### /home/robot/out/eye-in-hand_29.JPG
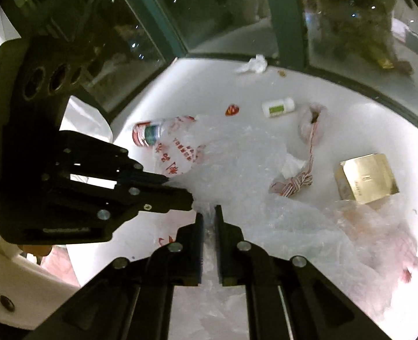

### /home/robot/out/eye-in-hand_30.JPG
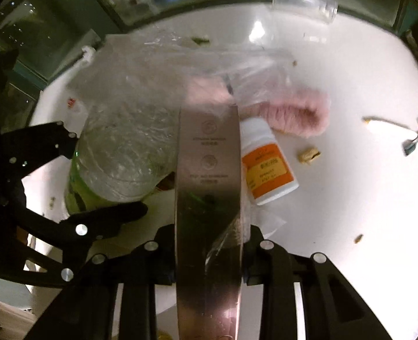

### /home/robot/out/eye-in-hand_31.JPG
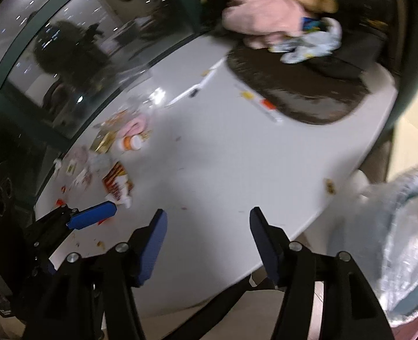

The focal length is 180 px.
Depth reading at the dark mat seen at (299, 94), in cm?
32.7 cm
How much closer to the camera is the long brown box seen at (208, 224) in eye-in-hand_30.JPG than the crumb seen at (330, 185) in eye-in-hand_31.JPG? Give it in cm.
19.8 cm
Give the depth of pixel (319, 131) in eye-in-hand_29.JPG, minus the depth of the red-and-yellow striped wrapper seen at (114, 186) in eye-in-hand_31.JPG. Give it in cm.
-11.1 cm
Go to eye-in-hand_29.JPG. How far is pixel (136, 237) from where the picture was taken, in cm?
33.7 cm
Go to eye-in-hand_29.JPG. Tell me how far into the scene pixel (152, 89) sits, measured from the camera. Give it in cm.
63.2 cm
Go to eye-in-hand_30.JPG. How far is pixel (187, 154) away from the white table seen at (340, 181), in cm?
15.8 cm
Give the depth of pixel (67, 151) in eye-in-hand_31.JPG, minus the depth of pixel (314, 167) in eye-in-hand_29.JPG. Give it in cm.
39.4 cm
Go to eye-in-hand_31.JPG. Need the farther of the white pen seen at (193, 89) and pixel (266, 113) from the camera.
the white pen seen at (193, 89)
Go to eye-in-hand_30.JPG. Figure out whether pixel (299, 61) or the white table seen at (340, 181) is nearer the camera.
the white table seen at (340, 181)
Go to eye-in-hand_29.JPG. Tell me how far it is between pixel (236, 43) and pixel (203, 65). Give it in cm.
15.9 cm
